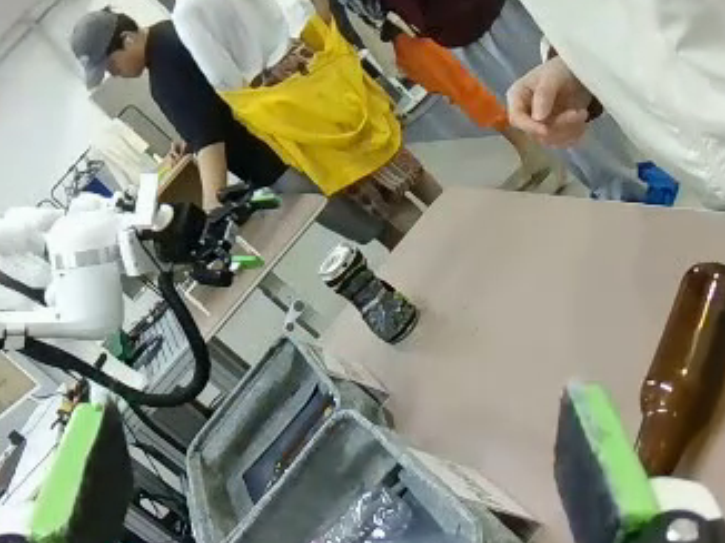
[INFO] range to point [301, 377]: 1.04 meters
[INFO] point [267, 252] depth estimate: 2.40 meters
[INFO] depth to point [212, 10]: 2.26 meters
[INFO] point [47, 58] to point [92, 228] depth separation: 4.11 meters
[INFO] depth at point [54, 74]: 5.22 meters
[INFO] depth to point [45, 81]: 5.20 meters
